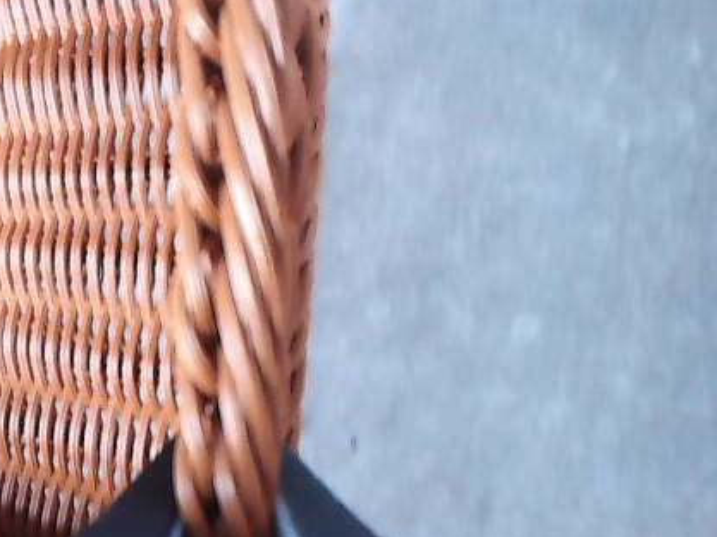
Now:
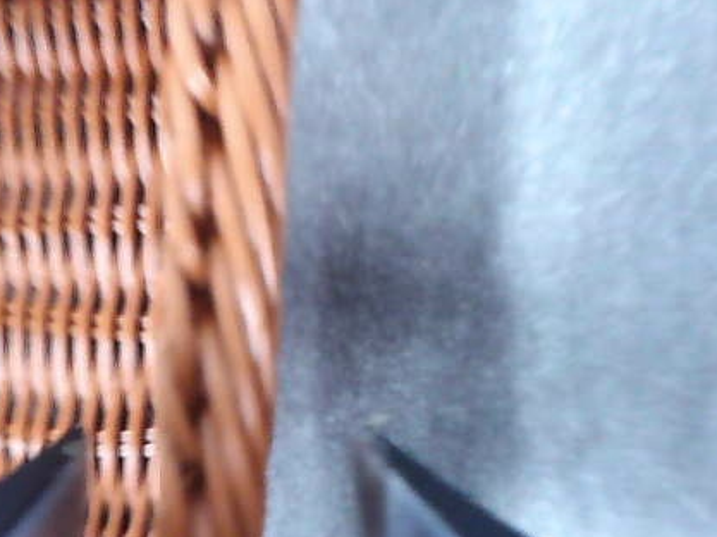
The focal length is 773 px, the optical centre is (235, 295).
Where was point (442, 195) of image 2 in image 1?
out of view
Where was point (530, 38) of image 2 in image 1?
out of view
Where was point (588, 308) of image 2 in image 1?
out of view
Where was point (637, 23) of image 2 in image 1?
out of view
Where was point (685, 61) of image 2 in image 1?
out of view
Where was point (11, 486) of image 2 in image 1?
on the gripper
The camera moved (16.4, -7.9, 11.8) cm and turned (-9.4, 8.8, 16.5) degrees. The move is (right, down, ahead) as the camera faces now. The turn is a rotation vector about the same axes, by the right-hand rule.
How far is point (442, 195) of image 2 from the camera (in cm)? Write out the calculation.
Match in image 1: out of view, so can't triangulate
Depth ≈ 14.4 cm
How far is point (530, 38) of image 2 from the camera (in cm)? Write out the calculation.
Match in image 1: out of view, so can't triangulate
Depth ≈ 13.8 cm
